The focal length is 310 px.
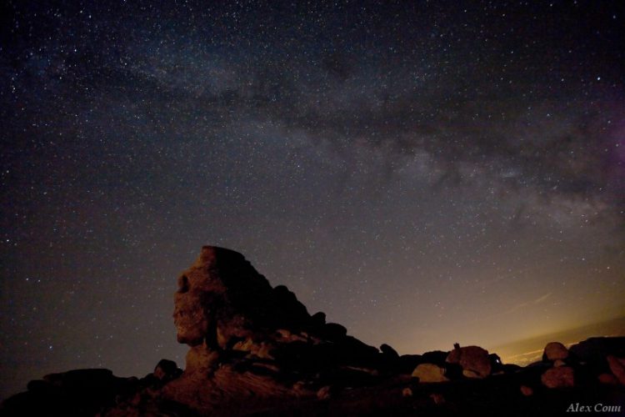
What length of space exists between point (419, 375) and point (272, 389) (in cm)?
800

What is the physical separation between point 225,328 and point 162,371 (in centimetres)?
531

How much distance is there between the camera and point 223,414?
15102 mm

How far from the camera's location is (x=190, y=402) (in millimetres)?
16359

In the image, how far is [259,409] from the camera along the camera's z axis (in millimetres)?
14969

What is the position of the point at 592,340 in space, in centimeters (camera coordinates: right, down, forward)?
(1825, 862, 2055)

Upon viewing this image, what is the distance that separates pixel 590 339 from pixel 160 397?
27090mm

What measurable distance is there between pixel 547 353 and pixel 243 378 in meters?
18.7

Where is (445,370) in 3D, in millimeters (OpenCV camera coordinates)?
(6940, 8463, 16438)

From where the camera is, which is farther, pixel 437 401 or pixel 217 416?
pixel 217 416

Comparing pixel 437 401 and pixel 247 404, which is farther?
pixel 247 404

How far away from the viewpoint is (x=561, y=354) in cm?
1881

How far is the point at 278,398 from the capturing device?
15.9 metres

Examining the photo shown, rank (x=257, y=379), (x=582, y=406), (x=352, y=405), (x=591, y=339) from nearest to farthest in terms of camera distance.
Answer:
1. (x=582, y=406)
2. (x=352, y=405)
3. (x=257, y=379)
4. (x=591, y=339)

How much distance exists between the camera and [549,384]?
1351 cm

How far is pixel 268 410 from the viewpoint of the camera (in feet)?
47.1

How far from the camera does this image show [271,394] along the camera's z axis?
53.5 feet

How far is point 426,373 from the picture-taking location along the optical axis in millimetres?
17078

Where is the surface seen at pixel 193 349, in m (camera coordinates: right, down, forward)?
(-8.46, 10.01, 22.44)

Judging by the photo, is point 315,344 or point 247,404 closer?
point 247,404

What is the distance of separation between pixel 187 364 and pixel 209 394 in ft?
18.8

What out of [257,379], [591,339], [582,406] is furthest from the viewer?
[591,339]

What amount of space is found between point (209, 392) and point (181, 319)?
8.15m
